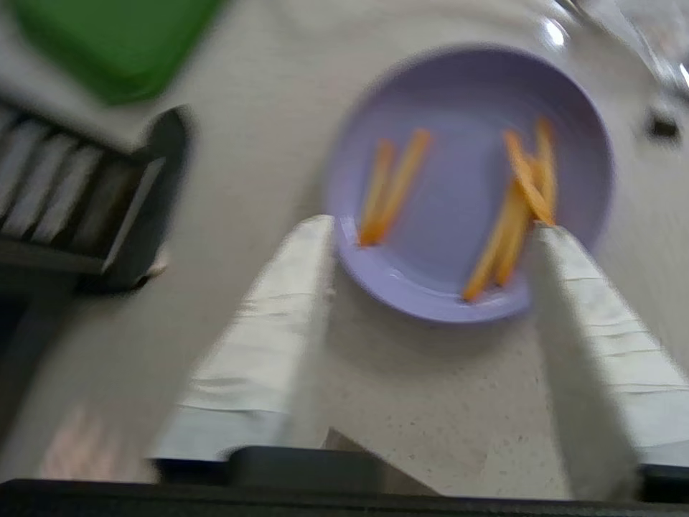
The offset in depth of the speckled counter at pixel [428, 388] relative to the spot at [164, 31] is -123mm.
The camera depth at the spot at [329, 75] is 382mm.
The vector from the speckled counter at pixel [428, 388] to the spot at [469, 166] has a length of 159mm.
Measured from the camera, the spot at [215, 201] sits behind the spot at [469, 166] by 77mm.
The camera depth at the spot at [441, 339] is 317mm.
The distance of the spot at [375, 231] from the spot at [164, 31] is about 284mm.
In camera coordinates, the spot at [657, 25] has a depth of 287mm.
